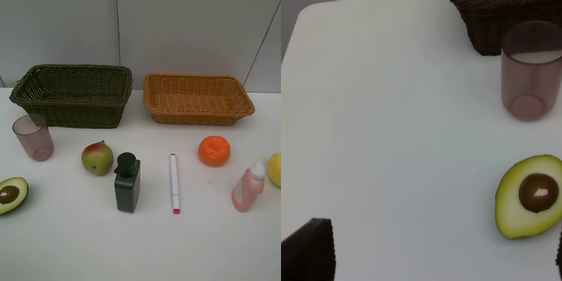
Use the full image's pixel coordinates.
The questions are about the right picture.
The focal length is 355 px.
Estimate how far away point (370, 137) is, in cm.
39.6
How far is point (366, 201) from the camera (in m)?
0.353
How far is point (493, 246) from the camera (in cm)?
31.4
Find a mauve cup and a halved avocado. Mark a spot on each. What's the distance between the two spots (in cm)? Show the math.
Mauve cup: pixel (534, 70), depth ≈ 31.7 cm
Halved avocado: pixel (534, 196), depth ≈ 29.0 cm
Gap in the image plane ≈ 10.7 cm
Depth gap = 31.7 - 29.0 = 2.7 cm
Straight-line distance = √(gap in the image plane² + depth gap²) = √(10.7² + 2.7²) = 11.0 cm
